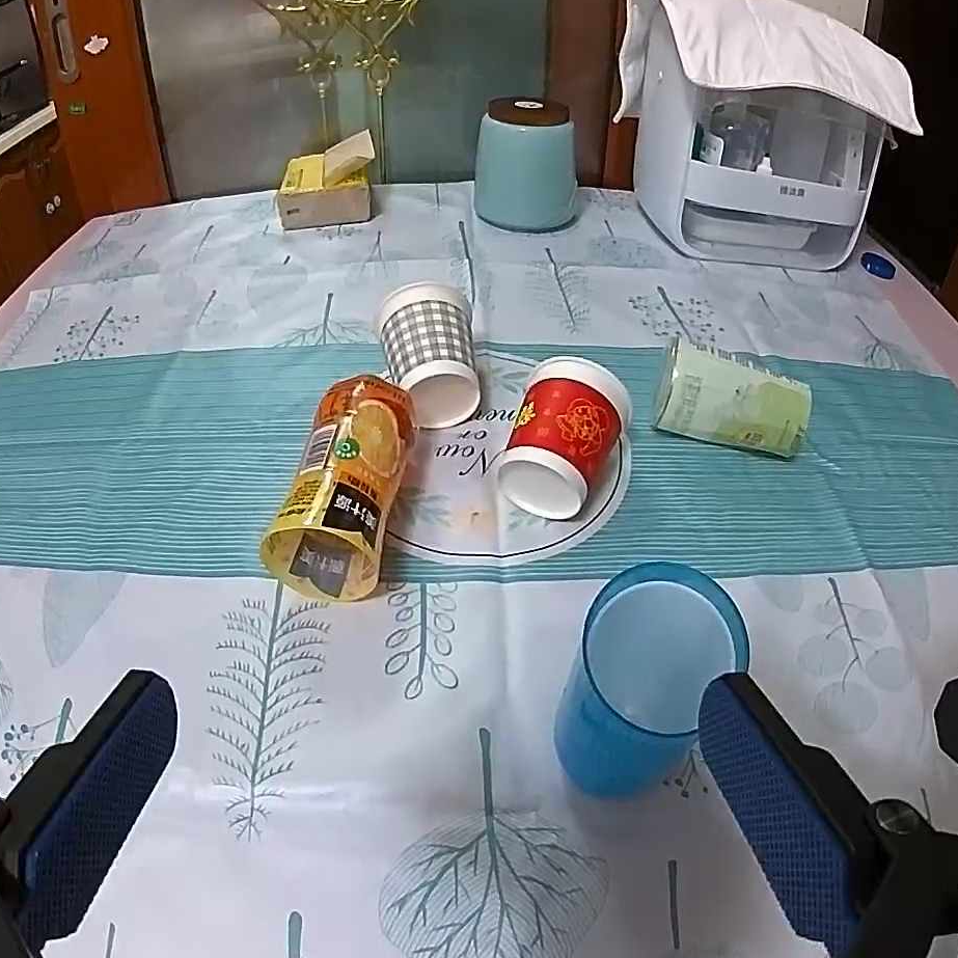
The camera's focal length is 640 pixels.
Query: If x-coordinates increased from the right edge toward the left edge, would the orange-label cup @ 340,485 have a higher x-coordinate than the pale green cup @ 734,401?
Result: yes
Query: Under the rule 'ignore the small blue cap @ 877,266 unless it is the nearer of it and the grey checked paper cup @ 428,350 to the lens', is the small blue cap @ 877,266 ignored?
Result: yes
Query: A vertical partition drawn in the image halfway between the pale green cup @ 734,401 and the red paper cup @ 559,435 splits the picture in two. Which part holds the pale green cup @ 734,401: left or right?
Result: right
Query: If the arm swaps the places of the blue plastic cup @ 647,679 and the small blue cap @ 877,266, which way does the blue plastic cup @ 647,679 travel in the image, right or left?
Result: right
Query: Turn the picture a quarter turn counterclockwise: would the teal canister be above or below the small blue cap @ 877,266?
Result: below
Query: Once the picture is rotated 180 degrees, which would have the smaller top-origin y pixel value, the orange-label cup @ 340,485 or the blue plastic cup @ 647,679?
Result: the blue plastic cup
